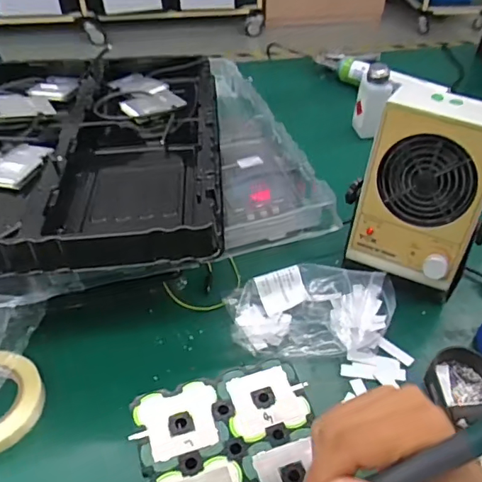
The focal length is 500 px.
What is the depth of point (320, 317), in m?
0.608
